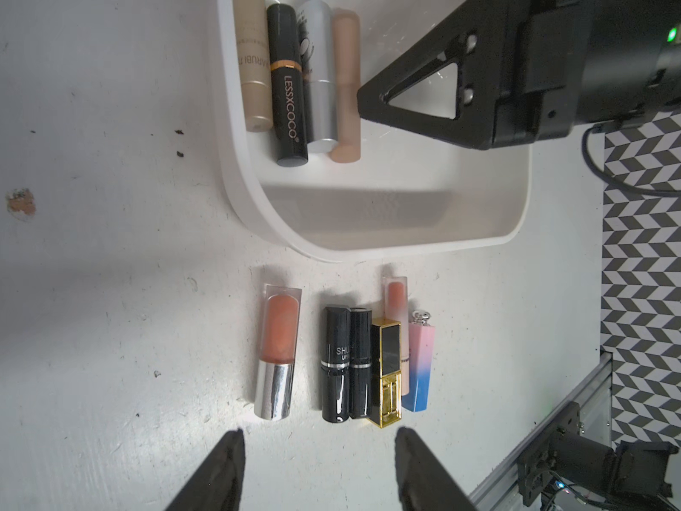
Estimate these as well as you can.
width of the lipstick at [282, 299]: 2 centimetres
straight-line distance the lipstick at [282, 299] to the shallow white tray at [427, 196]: 18 centimetres
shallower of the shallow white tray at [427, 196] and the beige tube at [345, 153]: the beige tube
